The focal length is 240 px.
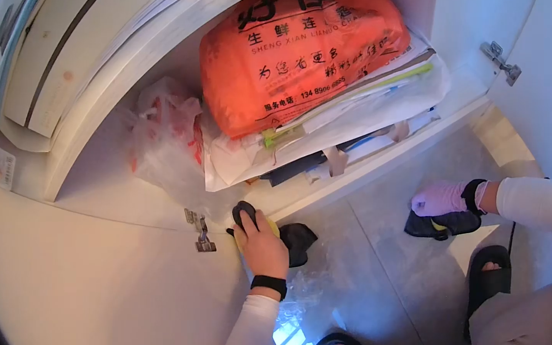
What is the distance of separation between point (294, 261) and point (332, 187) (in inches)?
7.96

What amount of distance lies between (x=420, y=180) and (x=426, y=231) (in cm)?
12.9

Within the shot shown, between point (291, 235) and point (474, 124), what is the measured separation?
2.188 feet

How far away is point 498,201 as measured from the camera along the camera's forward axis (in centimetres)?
23.4

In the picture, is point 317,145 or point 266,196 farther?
point 266,196

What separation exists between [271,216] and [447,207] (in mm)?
377

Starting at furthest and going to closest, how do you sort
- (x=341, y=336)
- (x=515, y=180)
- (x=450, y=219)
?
(x=341, y=336) > (x=450, y=219) > (x=515, y=180)

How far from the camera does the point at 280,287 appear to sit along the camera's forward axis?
1.259ft

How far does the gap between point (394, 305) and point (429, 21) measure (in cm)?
62.6

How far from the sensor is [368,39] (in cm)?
25.7

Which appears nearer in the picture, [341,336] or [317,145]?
[317,145]

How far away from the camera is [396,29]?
25.9cm

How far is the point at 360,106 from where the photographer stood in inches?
14.56

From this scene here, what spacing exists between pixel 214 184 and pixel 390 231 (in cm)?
41.2

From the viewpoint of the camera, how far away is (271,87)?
11.57 inches

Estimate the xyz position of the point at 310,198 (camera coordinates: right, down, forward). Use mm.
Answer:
(75, 58, 515)

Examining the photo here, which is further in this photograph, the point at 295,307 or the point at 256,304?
the point at 295,307

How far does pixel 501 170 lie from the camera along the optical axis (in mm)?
423

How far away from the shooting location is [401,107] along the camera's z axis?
1.145 ft

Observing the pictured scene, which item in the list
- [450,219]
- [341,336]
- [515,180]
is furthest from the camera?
[341,336]

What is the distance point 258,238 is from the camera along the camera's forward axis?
44.7 cm

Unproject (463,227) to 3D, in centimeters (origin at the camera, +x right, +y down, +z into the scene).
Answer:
(43.4, 14.3, 41.9)

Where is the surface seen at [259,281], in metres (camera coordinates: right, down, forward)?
(-0.035, 0.194, 0.391)
